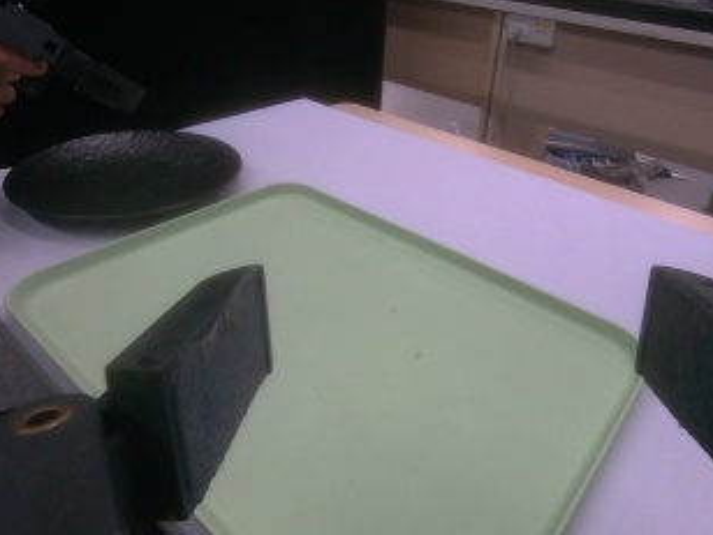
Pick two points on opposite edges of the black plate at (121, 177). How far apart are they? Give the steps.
Physical size ≈ 21.2 cm
Edges: (8, 176), (234, 176)
Size in pixels = 234 - 8 = 226 px
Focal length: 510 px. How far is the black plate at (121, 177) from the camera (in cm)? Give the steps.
Distance from the camera = focal length × physical size / size in pixels = 510 × 21.2 / 226 = 47.8 cm
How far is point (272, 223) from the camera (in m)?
0.46
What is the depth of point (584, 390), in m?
0.31
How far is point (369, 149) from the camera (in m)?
0.62
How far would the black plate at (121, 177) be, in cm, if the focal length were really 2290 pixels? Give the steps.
Distance from the camera = focal length × physical size / size in pixels = 2290 × 21.2 / 226 = 214.8 cm
